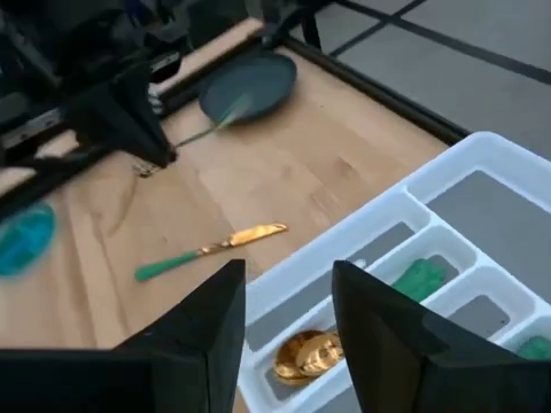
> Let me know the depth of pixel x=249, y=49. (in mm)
793 mm
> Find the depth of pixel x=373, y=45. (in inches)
86.4 in
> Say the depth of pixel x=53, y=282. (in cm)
56.6 cm
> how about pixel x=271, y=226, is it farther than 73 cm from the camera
No
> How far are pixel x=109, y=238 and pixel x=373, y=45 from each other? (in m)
2.062 m
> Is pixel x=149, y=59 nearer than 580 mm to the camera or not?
Yes
